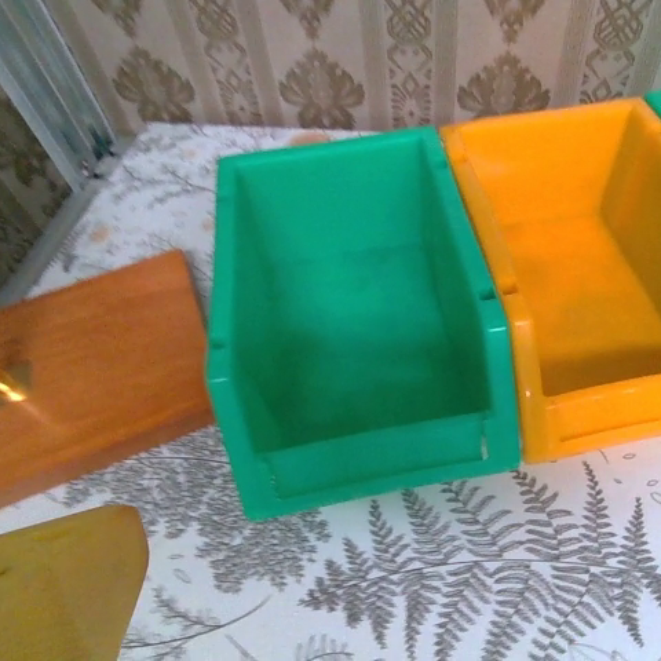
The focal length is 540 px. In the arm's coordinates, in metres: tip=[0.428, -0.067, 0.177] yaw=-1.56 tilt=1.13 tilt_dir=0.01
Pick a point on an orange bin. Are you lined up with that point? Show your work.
Orange bin: pixel (618, 262)
Going straight down, the gripper lands at: (419, 657)
Error right in the picture ≈ 0.130 m
Error up in the picture ≈ 0.208 m
Picture right, in the arm's axes = (cos(yaw), sin(yaw)) = (cos(-1.56), sin(-1.56)) = (0.011, -1.000)
Picture up, in the arm's axes = (-sin(yaw), cos(yaw)) = (1.000, 0.011)
Move = error right * picture right + error up * picture up = 0.130 * (0.011, -1.000) + 0.208 * (1.000, 0.011) = (0.209, -0.128) m
Target = tip + move = (0.428, -0.067) + (0.209, -0.128) = (0.637, -0.195) m
Distance to move = sqrt(0.209^2 + (-0.128)^2) = 0.245 m
Lined up (within 0.02 m)? 0.245 >= 0.02, so no
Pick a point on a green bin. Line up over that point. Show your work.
Green bin: pixel (357, 317)
Going straight down, the gripper lands at: (419, 657)
Error right in the picture ≈ -0.031 m
Error up in the picture ≈ 0.173 m
Picture right, in the arm's axes = (cos(yaw), sin(yaw)) = (cos(-1.56), sin(-1.56)) = (0.011, -1.000)
Picture up, in the arm's axes = (-sin(yaw), cos(yaw)) = (1.000, 0.011)
Move = error right * picture right + error up * picture up = -0.031 * (0.011, -1.000) + 0.173 * (1.000, 0.011) = (0.173, 0.033) m
Target = tip + move = (0.428, -0.067) + (0.173, 0.033) = (0.601, -0.034) m
Distance to move = sqrt(0.173^2 + 0.033^2) = 0.176 m
Lined up to begin with (within 0.02 m)? 0.176 >= 0.02, so no
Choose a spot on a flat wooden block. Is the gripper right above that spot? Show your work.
Flat wooden block: pixel (66, 372)
Going straight down, the gripper lands at: (419, 657)
Error right in the picture ≈ -0.186 m
Error up in the picture ≈ 0.131 m
Picture right, in the arm's axes = (cos(yaw), sin(yaw)) = (cos(-1.56), sin(-1.56)) = (0.011, -1.000)
Picture up, in the arm's axes = (-sin(yaw), cos(yaw)) = (1.000, 0.011)
Move = error right * picture right + error up * picture up = -0.186 * (0.011, -1.000) + 0.131 * (1.000, 0.011) = (0.129, 0.187) m
Target = tip + move = (0.428, -0.067) + (0.129, 0.187) = (0.557, 0.120) m
Distance to move = sqrt(0.129^2 + 0.187^2) = 0.227 m
Lined up (within 0.02 m)? 0.227 >= 0.02, so no
